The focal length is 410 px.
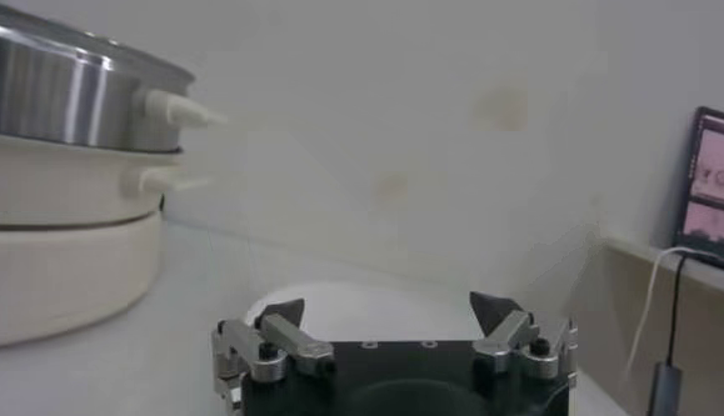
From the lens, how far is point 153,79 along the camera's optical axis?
12.83 inches

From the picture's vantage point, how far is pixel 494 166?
2.305ft

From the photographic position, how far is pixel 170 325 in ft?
1.227

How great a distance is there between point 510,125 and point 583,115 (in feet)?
0.435

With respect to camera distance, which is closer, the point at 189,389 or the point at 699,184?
the point at 189,389

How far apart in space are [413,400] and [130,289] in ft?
1.062

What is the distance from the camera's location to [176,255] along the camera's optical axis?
0.540m

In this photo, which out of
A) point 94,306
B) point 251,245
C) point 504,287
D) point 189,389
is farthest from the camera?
point 504,287

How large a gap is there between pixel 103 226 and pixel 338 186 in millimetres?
404

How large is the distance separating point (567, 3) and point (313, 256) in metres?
0.599

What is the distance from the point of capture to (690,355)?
29.71 inches

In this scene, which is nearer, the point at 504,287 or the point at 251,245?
the point at 251,245

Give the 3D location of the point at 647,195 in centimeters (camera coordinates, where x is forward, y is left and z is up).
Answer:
(73.1, -51.8, 2.3)

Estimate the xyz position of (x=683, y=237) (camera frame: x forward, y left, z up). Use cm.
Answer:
(69.7, -55.9, -5.2)

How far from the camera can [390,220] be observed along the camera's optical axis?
0.701 meters

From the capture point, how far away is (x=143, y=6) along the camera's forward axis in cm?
66.2

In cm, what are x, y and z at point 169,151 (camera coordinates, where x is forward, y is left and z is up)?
(36.9, 17.1, 5.0)

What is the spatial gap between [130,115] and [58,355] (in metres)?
0.182

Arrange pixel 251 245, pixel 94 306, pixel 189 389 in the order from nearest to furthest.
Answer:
pixel 189 389, pixel 94 306, pixel 251 245

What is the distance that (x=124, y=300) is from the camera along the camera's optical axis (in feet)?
1.182

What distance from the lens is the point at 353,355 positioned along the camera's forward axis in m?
0.159

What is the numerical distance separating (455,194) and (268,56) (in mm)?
386

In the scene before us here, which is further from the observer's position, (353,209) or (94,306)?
(353,209)
